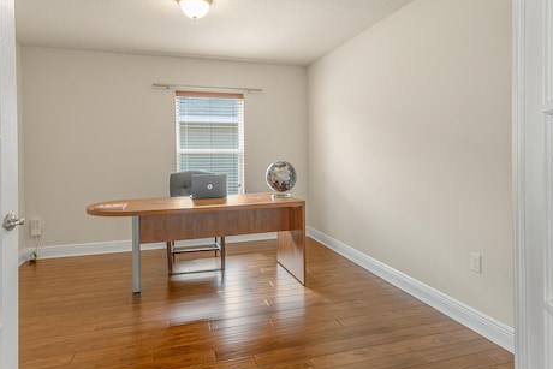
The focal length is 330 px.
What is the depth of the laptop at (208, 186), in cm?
294.7
